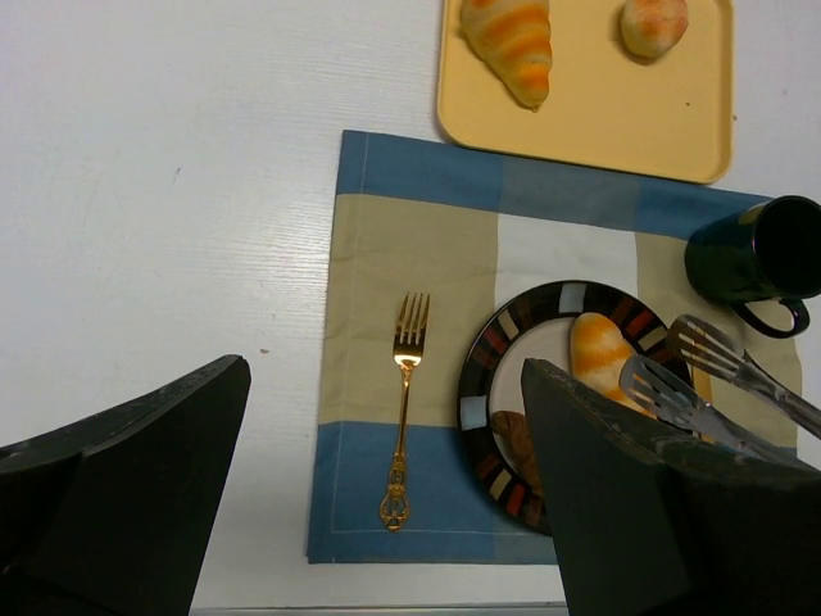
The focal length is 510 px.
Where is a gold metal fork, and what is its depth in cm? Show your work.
Pixel: (412, 324)
Opposite edges: (392, 530), (414, 294)
Apparent size = √((414 − 392)² + (530 − 294)²) = 237 px
Real size ≈ 20.3 cm
Depth = focal length × real size / apparent size = 510 × 20.3 / 237 = 43.7 cm
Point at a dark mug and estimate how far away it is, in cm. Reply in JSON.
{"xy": [745, 259], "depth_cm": 42.3}
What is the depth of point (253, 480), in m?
0.412
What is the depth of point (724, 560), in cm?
5.8
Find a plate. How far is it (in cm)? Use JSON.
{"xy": [531, 326], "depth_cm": 44.8}
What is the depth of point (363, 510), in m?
0.424
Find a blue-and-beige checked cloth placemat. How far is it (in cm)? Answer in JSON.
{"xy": [468, 227], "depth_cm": 45.7}
